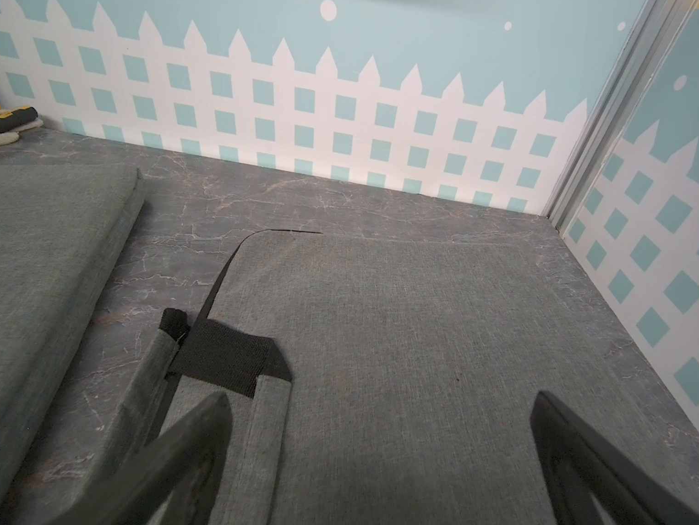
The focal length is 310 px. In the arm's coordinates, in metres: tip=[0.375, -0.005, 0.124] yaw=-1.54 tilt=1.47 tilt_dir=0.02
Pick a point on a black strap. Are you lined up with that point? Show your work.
Black strap: pixel (230, 352)
Where the gripper would land if lowered vertically: below the image
Error right in the image ≈ -0.089 m
Error up in the image ≈ 0.079 m
Image right, in the arm's axes = (cos(yaw), sin(yaw)) = (cos(-1.54), sin(-1.54)) = (0.031, -1.000)
Image up, in the arm's axes = (-sin(yaw), cos(yaw)) = (1.000, 0.031)
Move = error right · image right + error up · image up = -0.089 · (0.031, -1.000) + 0.079 · (1.000, 0.031) = (0.076, 0.091) m
New position = tip + move = (0.375, -0.005) + (0.076, 0.091) = (0.451, 0.086) m
Distance to move = √(0.076² + 0.091²) = 0.119 m
Lined up (within 0.02 m)? 0.119 ≥ 0.02, so no
